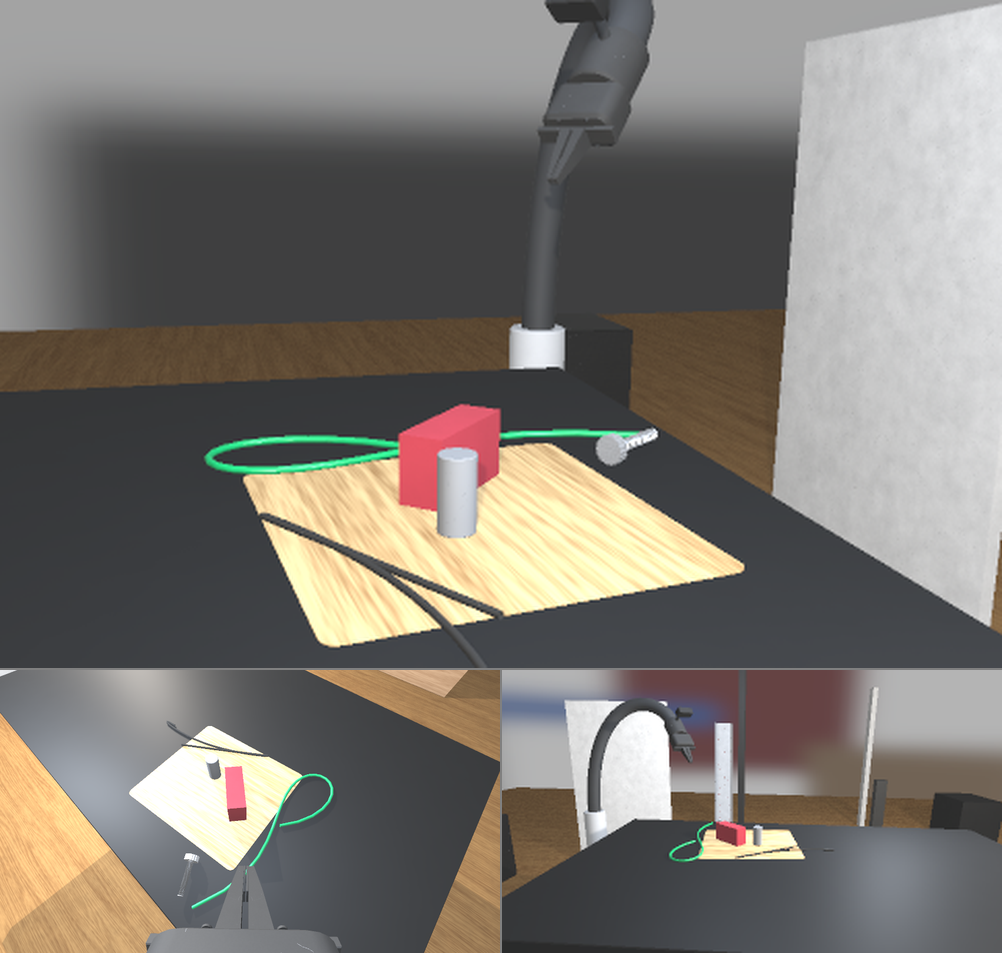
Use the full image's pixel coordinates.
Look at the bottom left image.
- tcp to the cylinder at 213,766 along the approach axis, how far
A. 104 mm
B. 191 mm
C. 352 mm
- C
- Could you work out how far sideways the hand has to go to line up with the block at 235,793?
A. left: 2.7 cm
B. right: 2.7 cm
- A
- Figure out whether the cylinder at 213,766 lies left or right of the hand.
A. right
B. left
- B
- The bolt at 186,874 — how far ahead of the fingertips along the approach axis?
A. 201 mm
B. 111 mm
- A
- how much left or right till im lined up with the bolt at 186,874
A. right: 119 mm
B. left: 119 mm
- B
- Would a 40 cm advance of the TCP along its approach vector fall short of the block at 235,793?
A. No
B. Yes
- A
